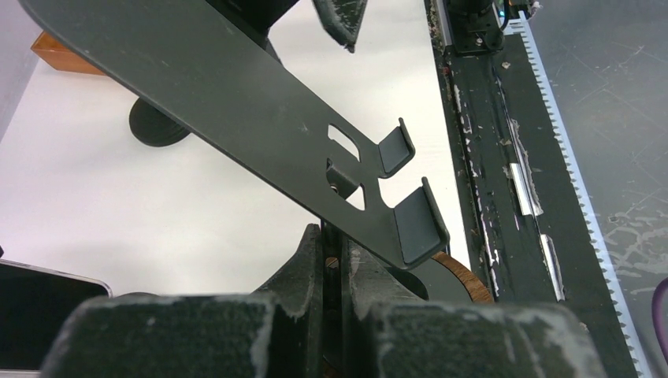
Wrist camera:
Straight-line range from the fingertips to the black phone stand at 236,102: 8 cm.
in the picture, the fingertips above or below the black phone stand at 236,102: Below.
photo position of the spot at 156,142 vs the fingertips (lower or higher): Higher.
